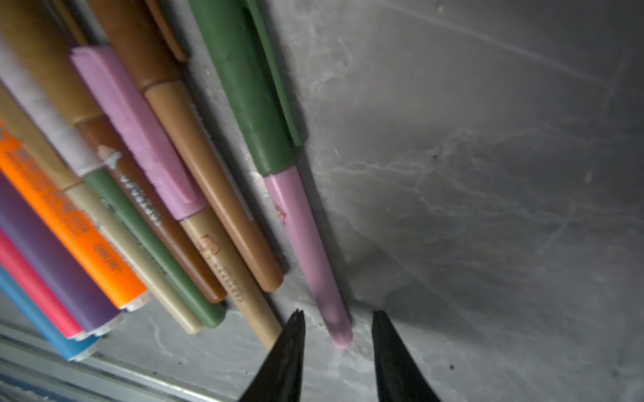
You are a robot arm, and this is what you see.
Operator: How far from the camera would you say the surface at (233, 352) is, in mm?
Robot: 128 millimetres
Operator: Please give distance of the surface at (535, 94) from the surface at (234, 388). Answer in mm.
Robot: 201 millimetres
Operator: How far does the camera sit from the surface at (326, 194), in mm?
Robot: 85 millimetres
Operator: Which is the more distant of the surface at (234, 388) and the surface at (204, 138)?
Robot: The surface at (234, 388)
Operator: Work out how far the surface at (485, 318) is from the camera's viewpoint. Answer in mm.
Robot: 94 millimetres
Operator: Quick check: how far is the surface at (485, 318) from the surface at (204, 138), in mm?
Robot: 128 millimetres
